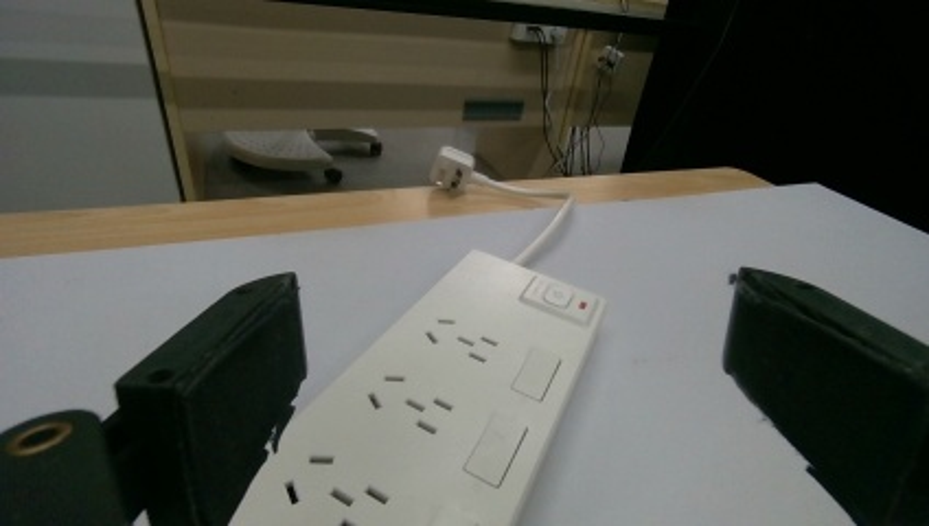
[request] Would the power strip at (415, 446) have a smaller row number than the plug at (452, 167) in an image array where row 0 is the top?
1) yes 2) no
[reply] 2
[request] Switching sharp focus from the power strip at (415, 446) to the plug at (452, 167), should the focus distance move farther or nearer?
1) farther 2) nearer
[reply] 1
